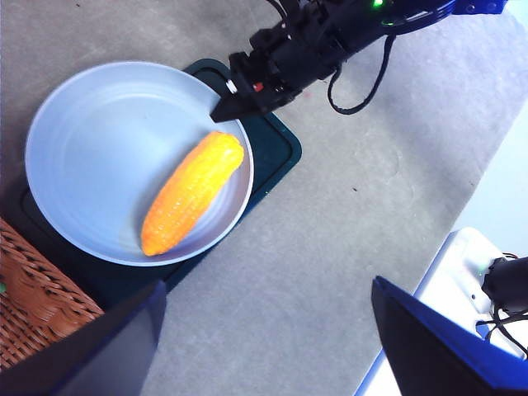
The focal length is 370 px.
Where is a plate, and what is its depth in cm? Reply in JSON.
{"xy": [99, 157], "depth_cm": 36.5}
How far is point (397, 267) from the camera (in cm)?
44.2
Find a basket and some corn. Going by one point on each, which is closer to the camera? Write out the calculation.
Basket: pixel (32, 305), depth ≈ 29.0 cm
Corn: pixel (192, 190), depth ≈ 34.0 cm
Comparison: 29.0 < 34.0
Closer: basket
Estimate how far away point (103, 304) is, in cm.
32.8
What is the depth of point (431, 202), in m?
0.491
